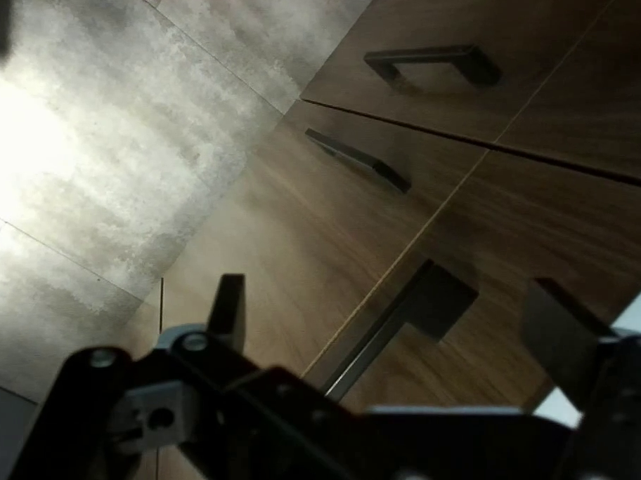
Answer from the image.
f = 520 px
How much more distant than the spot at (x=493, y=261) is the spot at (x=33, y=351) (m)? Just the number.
0.683

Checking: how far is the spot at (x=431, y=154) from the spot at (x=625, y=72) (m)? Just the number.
0.144

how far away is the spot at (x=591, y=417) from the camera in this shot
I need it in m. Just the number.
0.089

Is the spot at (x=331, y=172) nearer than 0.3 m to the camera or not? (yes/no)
No

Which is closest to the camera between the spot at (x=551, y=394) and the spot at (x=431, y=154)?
spot at (x=551, y=394)

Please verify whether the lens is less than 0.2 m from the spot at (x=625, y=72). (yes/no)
No

